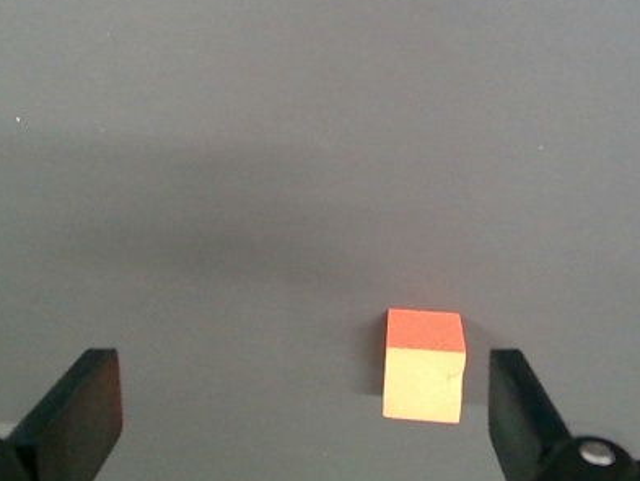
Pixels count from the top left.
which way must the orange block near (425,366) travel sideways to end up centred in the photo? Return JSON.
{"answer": "left"}
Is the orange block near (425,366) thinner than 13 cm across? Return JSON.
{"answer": true}
